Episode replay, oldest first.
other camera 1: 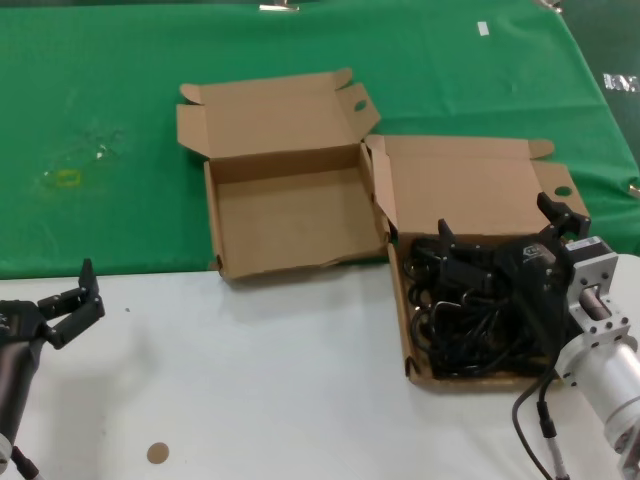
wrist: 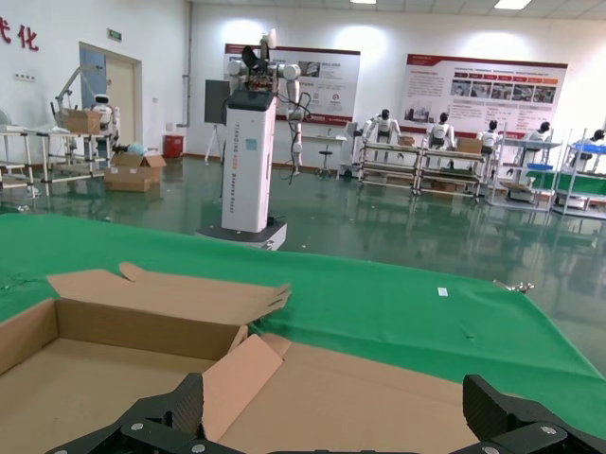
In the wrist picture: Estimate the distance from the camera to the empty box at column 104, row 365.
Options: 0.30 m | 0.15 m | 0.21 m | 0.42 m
0.42 m
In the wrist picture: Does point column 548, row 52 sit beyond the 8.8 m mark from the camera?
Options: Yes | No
No
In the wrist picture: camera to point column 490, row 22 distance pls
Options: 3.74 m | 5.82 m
5.82 m
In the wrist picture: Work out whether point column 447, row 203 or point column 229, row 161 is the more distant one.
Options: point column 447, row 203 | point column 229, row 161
point column 447, row 203
